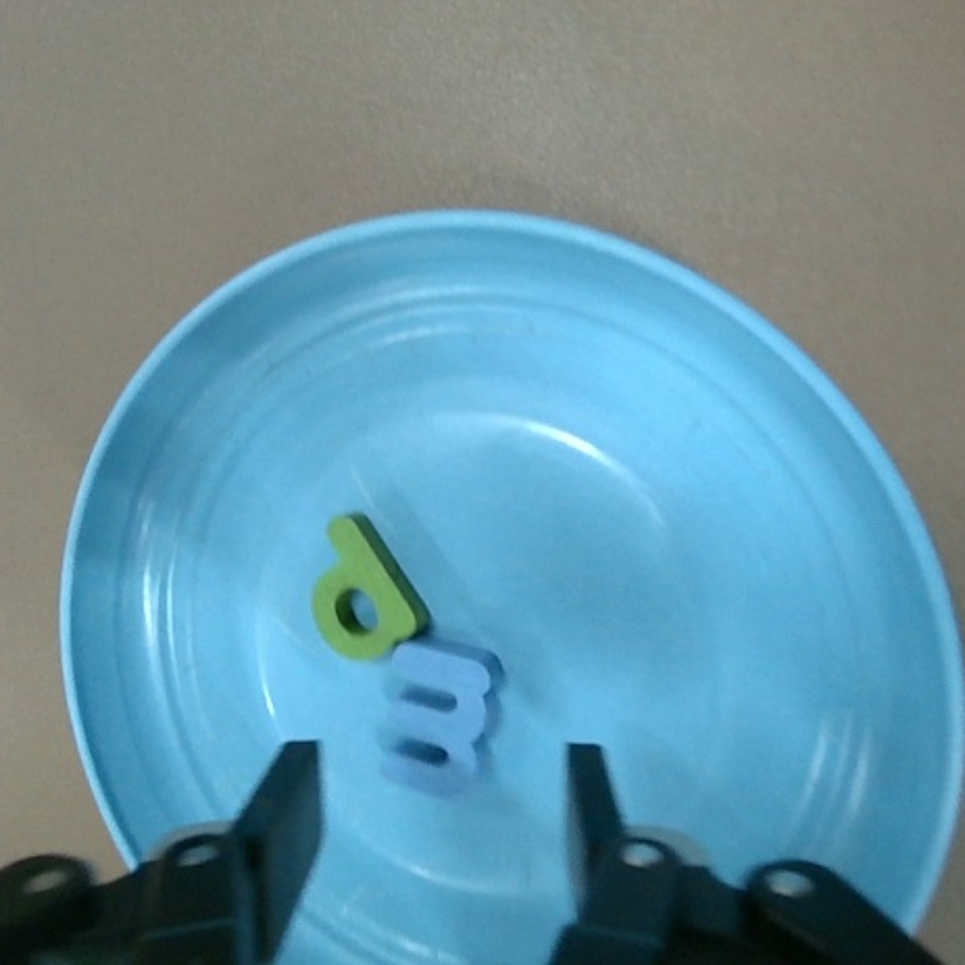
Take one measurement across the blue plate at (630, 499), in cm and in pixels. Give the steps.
Real size ≈ 19.6 cm
Edge pixels: (65, 676), (923, 523)
Size in the image = √((923 - 65)² + (676 - 523)²) = 872 px
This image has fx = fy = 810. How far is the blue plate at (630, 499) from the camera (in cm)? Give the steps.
Depth = focal length · real size / size in the image = 810 · 19.6 / 872 = 18.2 cm
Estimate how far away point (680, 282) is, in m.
0.150
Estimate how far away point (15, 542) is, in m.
0.232
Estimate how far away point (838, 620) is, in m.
0.160
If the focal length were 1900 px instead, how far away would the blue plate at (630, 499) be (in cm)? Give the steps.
Depth = focal length · real size / size in the image = 1900 · 19.6 / 872 = 42.7 cm
